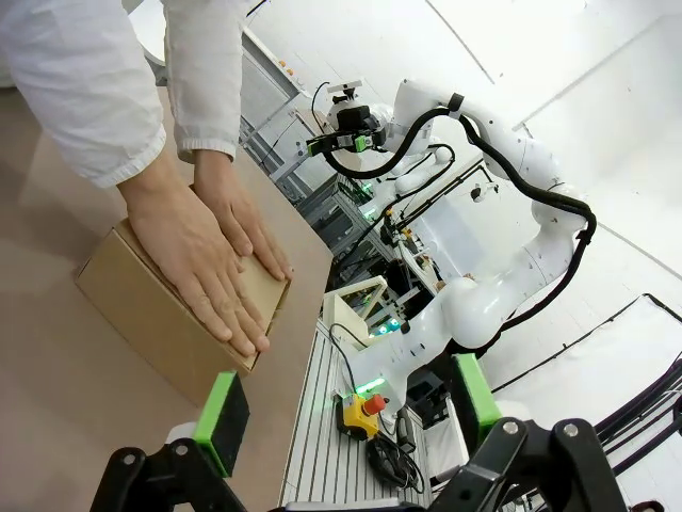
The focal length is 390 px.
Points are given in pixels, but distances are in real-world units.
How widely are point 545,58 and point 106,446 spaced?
15.344ft

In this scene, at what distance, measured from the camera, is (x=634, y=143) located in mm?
3659

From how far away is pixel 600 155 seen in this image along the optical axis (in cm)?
381.8

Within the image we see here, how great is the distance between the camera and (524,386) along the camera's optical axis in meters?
2.750

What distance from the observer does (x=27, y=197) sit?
0.299 metres

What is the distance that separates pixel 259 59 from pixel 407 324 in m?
2.825

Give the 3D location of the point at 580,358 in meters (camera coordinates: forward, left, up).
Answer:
(2.515, -1.824, -0.747)

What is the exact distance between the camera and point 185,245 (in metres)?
0.310

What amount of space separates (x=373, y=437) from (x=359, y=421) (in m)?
0.099

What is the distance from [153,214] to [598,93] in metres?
4.875

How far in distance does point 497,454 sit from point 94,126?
316 millimetres

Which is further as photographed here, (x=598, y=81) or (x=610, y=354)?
(x=598, y=81)

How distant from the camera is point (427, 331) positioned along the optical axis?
0.864 metres

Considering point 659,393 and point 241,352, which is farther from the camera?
point 659,393

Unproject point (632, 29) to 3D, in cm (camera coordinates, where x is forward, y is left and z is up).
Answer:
(306.3, -349.5, 280.1)

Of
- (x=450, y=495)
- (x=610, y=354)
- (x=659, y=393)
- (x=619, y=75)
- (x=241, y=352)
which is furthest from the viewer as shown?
(x=619, y=75)

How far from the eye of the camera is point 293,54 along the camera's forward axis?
3.694 meters

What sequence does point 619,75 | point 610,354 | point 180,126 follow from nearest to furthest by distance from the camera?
point 180,126
point 610,354
point 619,75

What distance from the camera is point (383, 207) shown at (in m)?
2.536

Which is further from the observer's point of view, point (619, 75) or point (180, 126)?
point (619, 75)

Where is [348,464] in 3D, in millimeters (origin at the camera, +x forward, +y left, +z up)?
(725, -13, -419)

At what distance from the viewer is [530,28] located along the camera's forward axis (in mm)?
3329

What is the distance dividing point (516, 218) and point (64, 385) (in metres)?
3.901
